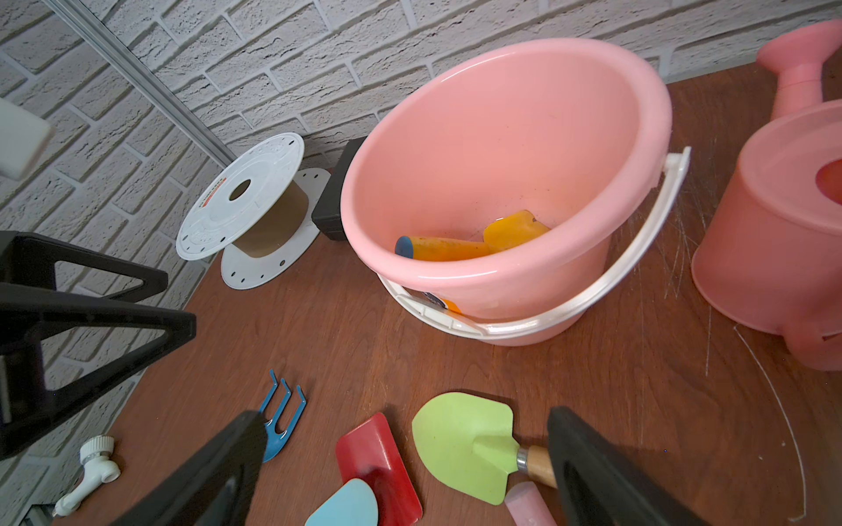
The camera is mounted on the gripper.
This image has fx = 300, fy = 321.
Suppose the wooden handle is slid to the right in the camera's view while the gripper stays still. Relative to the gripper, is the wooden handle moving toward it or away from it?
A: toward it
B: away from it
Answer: B
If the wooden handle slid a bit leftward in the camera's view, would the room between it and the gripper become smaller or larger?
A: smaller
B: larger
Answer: A
